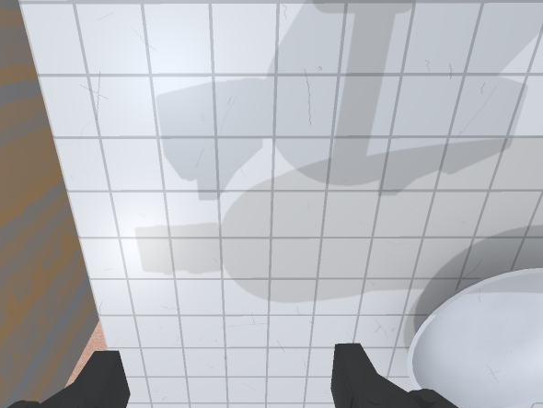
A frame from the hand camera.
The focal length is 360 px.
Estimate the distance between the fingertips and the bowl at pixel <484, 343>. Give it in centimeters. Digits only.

18

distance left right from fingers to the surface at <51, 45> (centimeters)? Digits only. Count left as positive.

7

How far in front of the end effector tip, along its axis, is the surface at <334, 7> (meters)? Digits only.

0.07

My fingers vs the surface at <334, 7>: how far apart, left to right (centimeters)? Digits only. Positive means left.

-4

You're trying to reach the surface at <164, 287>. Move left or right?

left

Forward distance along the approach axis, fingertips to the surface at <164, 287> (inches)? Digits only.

3

